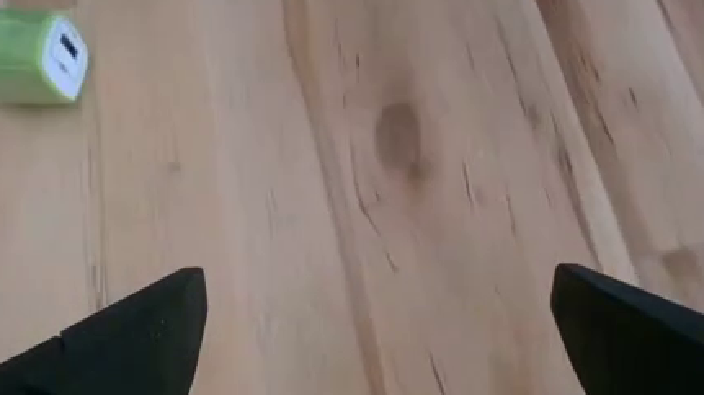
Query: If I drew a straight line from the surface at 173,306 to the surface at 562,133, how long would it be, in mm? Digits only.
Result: 153
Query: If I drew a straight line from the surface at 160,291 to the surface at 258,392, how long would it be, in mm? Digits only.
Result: 93
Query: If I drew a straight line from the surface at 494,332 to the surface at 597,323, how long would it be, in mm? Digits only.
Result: 83
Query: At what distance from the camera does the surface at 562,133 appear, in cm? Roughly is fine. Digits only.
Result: 19
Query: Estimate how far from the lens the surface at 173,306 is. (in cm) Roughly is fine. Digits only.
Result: 9
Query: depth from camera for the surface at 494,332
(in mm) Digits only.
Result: 172
